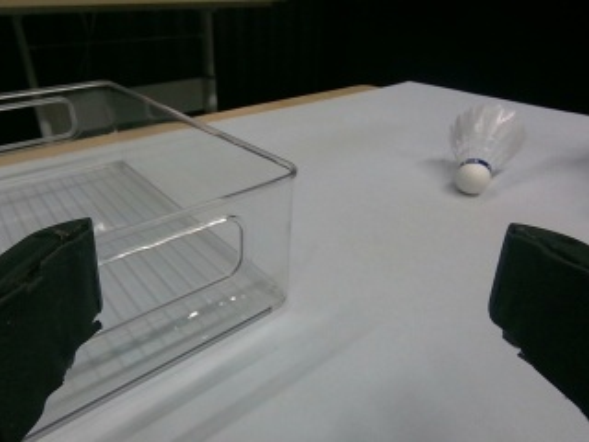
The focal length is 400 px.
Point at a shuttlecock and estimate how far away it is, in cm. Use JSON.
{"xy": [483, 146], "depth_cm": 33.2}
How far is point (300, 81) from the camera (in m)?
1.834
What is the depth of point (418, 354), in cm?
18.4
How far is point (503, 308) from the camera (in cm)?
8.0
